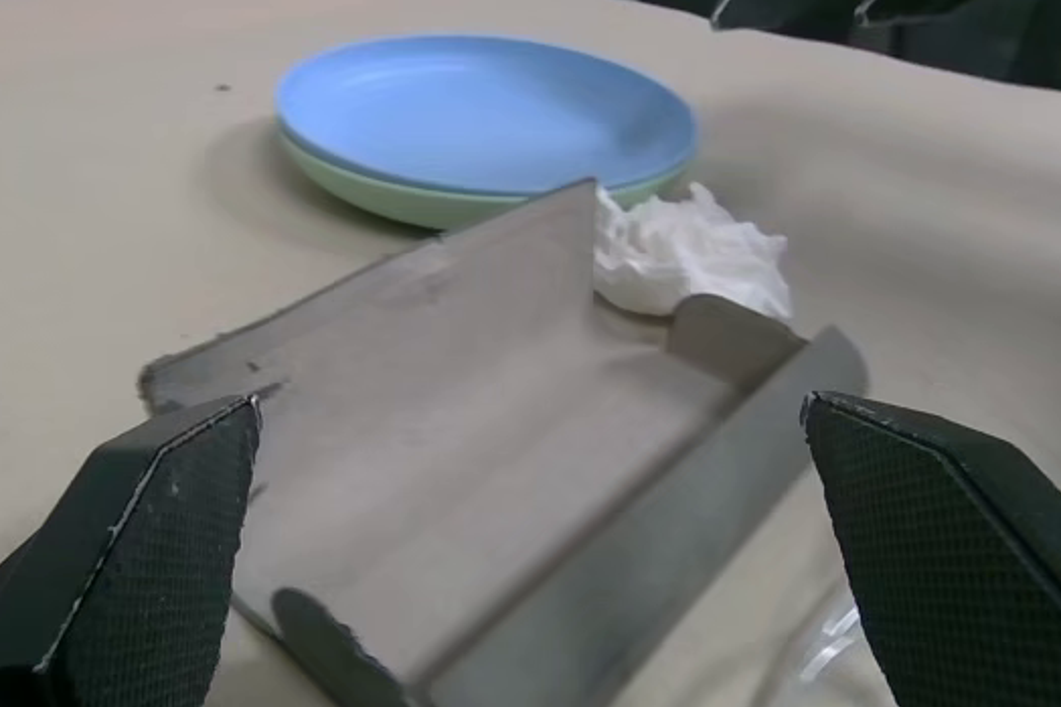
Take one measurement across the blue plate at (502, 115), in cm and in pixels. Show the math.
Real span ~ 19.4 cm
Edge pixels: (277, 104), (696, 126)
Span in pixels = sqrt((696 - 277)**2 + (126 - 104)**2) = 420 px
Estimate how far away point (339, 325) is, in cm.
17.6
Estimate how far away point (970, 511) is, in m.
0.069
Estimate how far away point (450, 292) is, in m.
0.205
